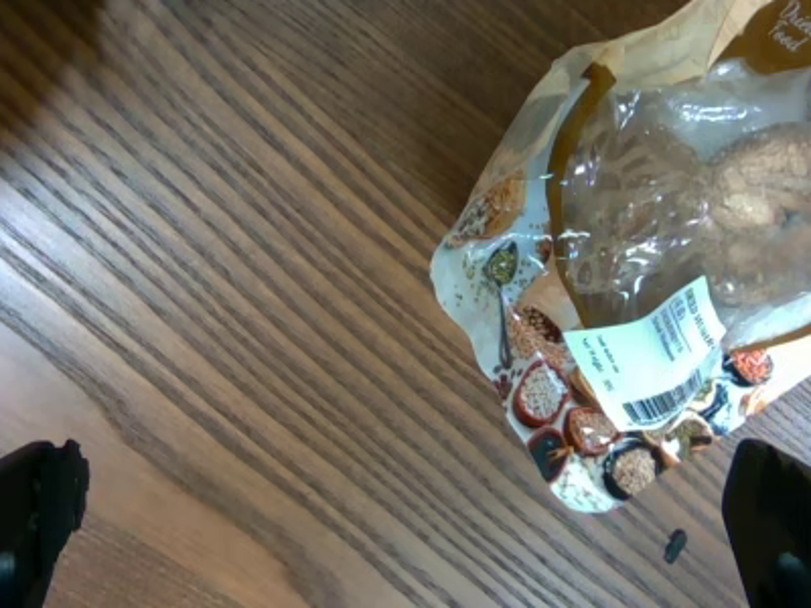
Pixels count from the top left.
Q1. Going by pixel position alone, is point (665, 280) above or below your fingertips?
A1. above

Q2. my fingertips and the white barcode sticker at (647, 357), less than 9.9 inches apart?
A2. yes

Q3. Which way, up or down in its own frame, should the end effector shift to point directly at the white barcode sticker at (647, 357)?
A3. down

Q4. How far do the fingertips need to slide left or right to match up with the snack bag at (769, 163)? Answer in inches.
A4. right by 3.4 inches

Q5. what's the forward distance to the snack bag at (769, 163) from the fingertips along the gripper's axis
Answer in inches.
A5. 3.0 inches

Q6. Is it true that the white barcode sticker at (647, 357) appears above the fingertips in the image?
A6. yes

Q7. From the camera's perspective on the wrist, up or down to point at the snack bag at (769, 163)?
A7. up

